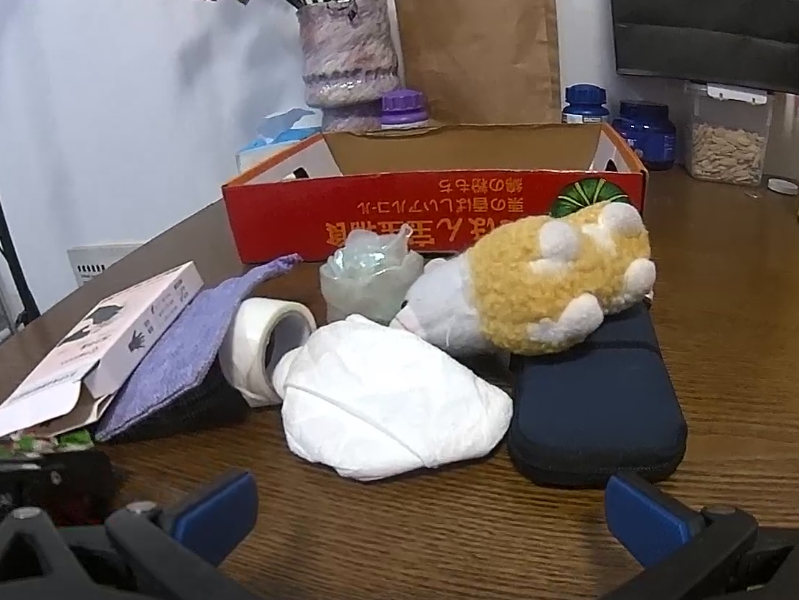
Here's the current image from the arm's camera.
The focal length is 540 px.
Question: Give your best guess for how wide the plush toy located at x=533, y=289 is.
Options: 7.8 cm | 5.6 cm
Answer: 5.6 cm

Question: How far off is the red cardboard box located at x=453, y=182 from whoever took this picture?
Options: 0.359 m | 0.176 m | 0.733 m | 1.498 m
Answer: 0.359 m

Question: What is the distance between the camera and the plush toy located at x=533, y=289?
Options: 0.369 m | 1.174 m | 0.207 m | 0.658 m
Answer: 0.207 m

